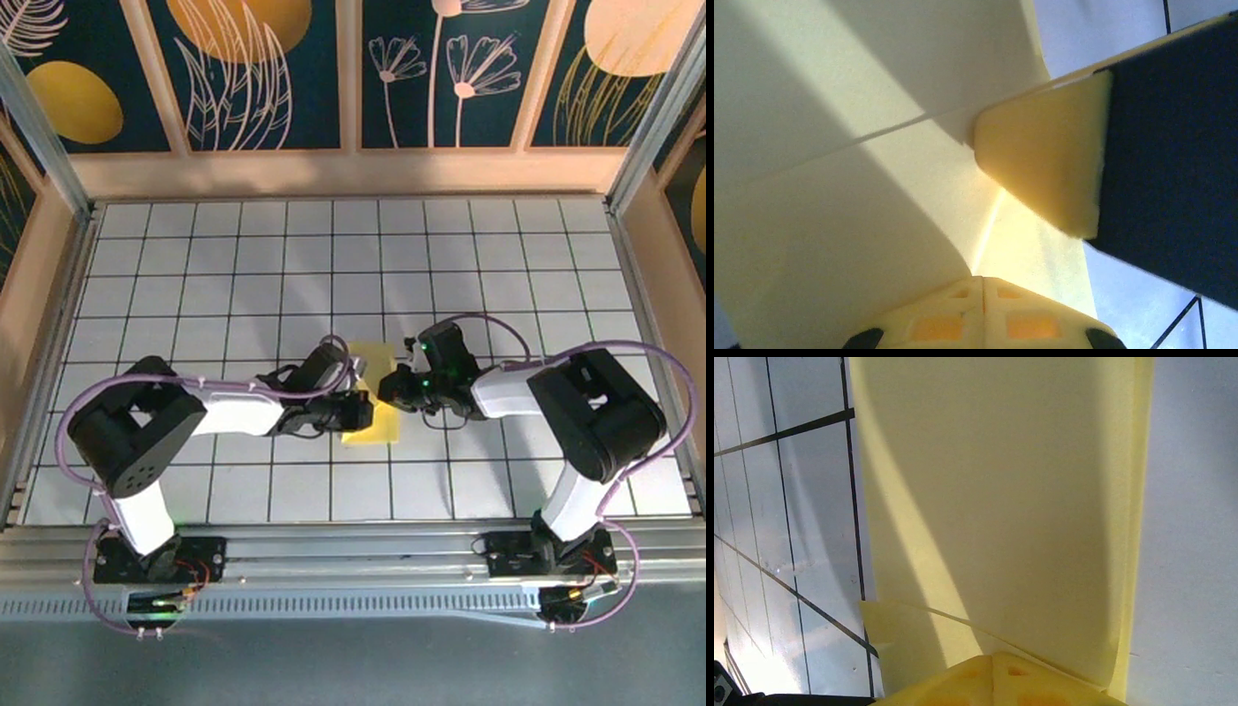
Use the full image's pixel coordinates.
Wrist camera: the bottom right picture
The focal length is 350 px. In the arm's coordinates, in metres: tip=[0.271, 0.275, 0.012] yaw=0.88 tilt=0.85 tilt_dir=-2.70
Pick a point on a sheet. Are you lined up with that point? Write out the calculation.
Sheet: at (1002, 489)
Where the gripper would land if lowered vertically: (1000, 669)
Gap right in the picture ≈ 0.004 m
Gap up in the picture ≈ 0.049 m
Picture right, in the arm's axes = (cos(yaw), sin(yaw)) = (cos(0.88), sin(0.88)) = (0.637, 0.771)
Picture up, in the arm's axes = (-sin(yaw), cos(yaw)) = (-0.771, 0.637)
Move = gap right × picture right + gap up × picture up = 0.004 × (0.637, 0.771) + 0.049 × (-0.771, 0.637) = (-0.035, 0.034) m
New position = tip + move = (0.271, 0.275) + (-0.035, 0.034) = (0.236, 0.309) m
Length of the move = √((-0.035)² + 0.034²) = 0.049 m
Lined up (within 0.02 m)? 0.049 ≥ 0.02, so no
